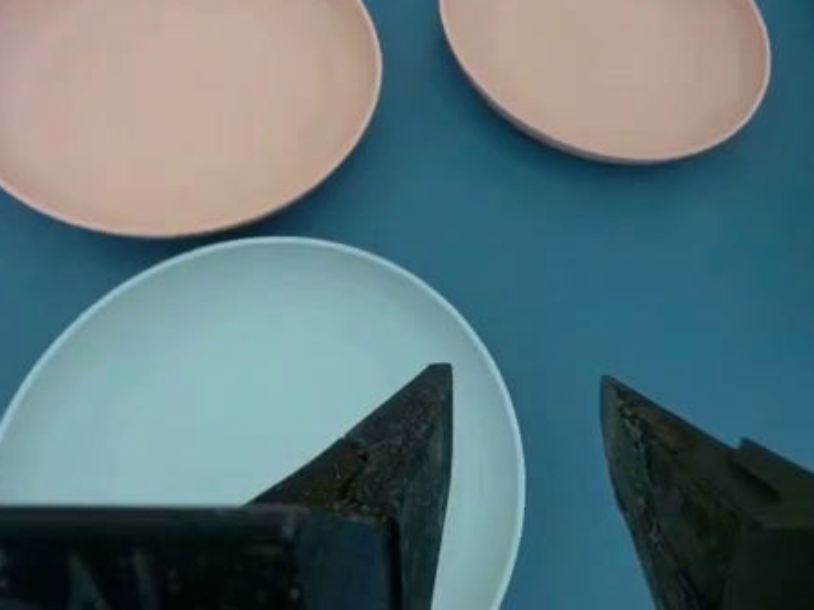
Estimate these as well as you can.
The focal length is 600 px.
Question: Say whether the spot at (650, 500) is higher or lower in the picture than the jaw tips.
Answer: lower

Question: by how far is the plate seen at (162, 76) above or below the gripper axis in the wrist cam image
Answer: 5.0 cm up

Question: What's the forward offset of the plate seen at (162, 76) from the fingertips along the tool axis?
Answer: 22.2 cm

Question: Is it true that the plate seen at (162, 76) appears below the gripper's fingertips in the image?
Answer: no

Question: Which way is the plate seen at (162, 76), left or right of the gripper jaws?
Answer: left

